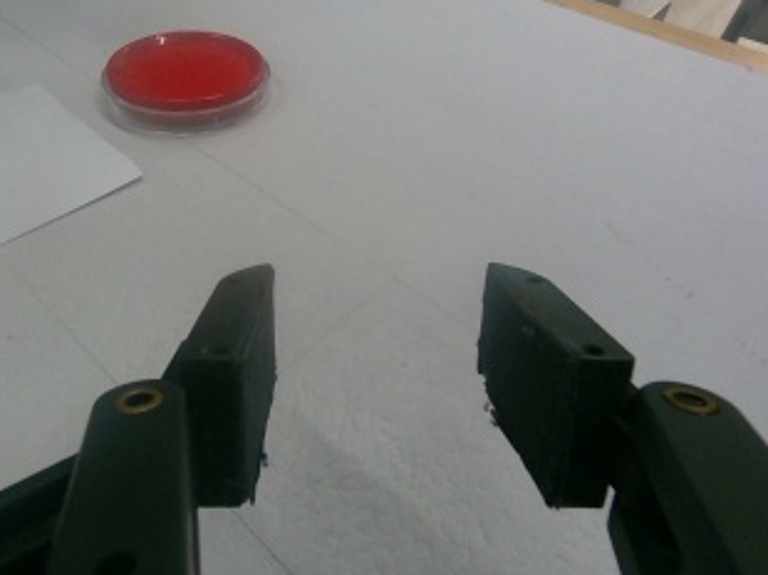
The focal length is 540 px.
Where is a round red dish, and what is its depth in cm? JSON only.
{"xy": [184, 78], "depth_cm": 25.5}
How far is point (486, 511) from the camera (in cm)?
13.6
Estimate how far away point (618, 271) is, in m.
0.199
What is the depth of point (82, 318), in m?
0.172
